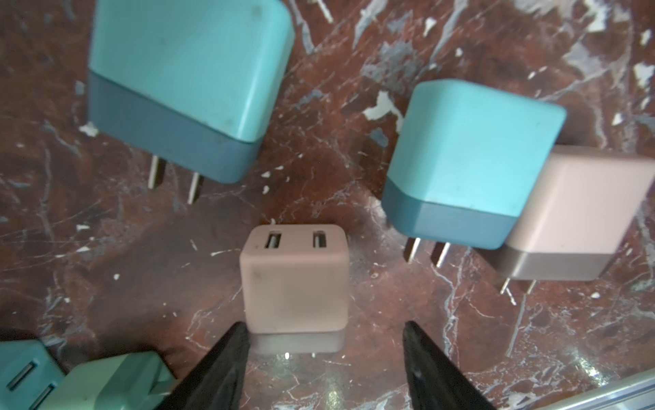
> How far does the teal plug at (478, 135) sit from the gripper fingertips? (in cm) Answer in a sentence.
The distance from the fingertips to the teal plug at (478, 135) is 9cm.
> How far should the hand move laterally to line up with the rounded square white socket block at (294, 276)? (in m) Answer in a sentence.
Taken left-right from the claw, the rounded square white socket block at (294, 276) is located 0.01m left.
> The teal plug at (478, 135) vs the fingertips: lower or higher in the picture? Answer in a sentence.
In the picture, the teal plug at (478, 135) appears higher than the fingertips.
